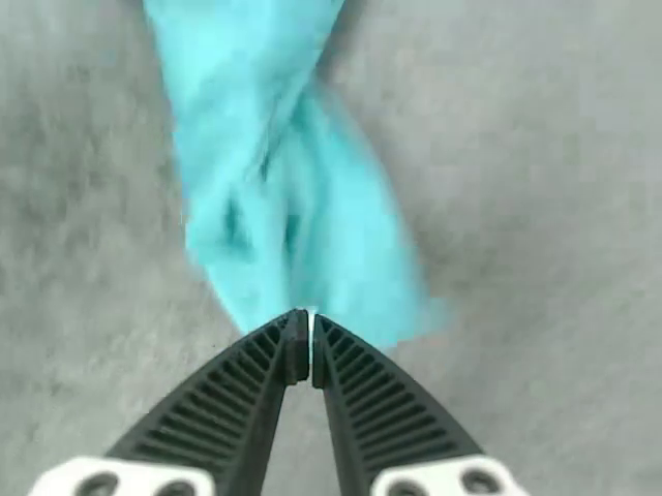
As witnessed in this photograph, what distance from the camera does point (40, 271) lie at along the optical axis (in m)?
0.26

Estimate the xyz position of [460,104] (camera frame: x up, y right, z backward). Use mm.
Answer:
(93, 78, -304)

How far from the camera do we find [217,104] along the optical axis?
0.839 feet

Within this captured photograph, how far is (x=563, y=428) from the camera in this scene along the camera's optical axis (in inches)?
12.61

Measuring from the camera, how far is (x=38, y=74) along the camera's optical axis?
0.856ft

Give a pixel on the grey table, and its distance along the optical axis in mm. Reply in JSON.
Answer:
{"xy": [537, 206], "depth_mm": 316}

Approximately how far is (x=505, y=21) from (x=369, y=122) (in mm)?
115

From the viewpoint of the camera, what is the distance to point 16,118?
0.852 feet

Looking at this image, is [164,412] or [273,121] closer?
[164,412]

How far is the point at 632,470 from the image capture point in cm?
32.9

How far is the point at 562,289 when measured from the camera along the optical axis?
1.050 ft

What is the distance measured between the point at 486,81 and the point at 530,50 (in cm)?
3.8

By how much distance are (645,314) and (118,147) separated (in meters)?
0.36

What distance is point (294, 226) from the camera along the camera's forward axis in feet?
0.90

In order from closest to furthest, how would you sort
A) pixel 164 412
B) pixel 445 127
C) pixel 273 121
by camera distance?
1. pixel 164 412
2. pixel 273 121
3. pixel 445 127

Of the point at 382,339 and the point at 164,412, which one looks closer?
the point at 164,412

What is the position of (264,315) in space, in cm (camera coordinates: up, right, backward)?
(-3.9, -4.4, -26.7)

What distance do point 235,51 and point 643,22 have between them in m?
0.29
